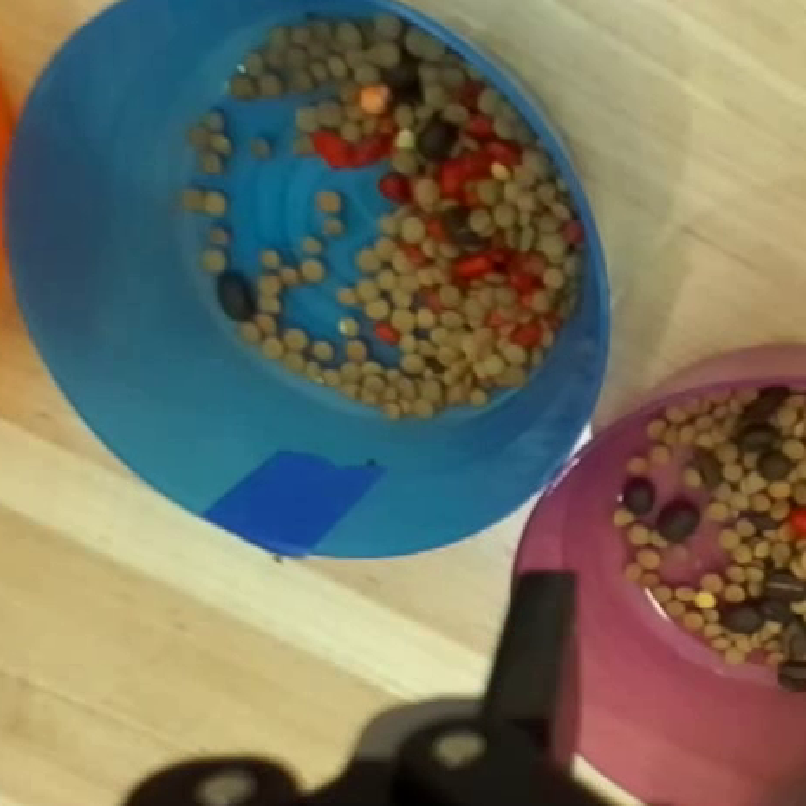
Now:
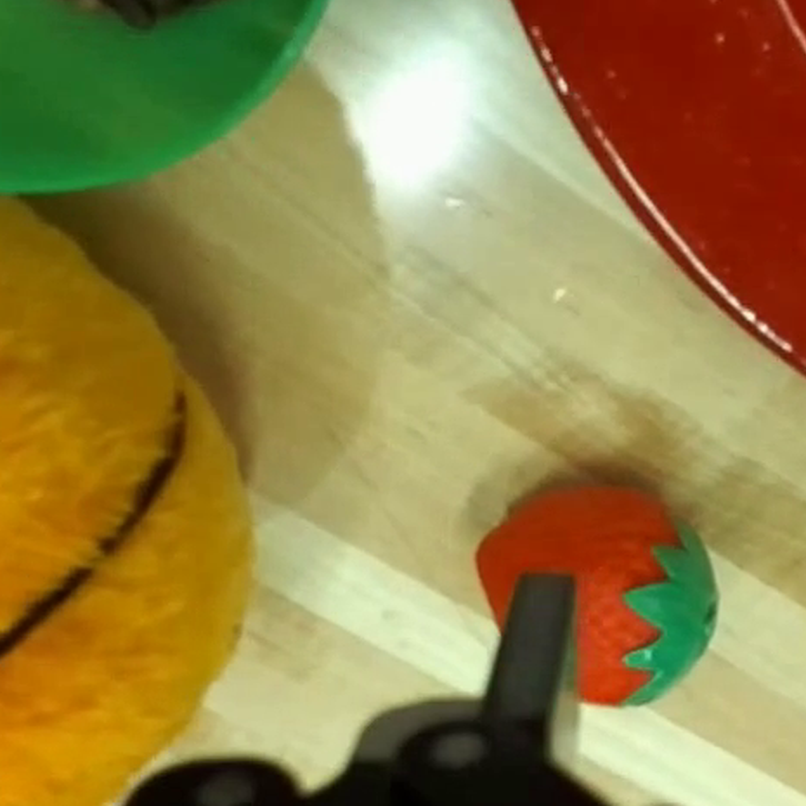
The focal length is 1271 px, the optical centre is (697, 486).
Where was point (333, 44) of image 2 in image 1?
out of view
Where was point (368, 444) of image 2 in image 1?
out of view
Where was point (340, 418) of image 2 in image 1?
out of view
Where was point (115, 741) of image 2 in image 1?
out of view
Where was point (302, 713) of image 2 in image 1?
out of view
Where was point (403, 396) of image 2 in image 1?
out of view
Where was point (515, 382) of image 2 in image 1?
out of view
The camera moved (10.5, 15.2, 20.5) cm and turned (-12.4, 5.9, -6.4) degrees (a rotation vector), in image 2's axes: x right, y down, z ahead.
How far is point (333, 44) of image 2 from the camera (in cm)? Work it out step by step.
Same point in image 1: out of view, so can't triangulate
Depth ≈ 21.1 cm
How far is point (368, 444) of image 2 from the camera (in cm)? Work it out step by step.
Same point in image 1: out of view, so can't triangulate
Depth ≈ 26.5 cm
